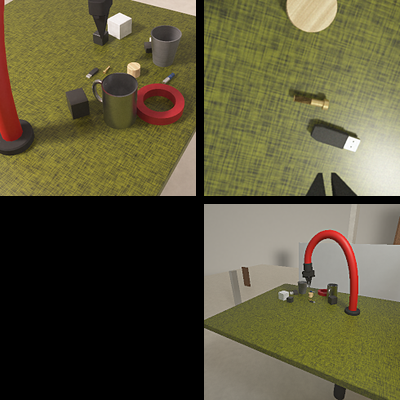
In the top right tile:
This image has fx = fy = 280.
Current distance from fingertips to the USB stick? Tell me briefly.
The USB stick lies roughly 10 centimetres from the fingertips.
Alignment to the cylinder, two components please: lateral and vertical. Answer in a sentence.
Lining up the fingers on the cylinder means moving them 1 centimetre left and 8 centimetres up.
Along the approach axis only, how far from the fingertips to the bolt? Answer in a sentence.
Counting only the direction the gripper points, the bolt is ahead of the jaw tips by 9 centimetres.
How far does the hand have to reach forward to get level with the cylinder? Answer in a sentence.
The cylinder lies ahead of the gripper tips, along the gripper axis, by 8 centimetres.
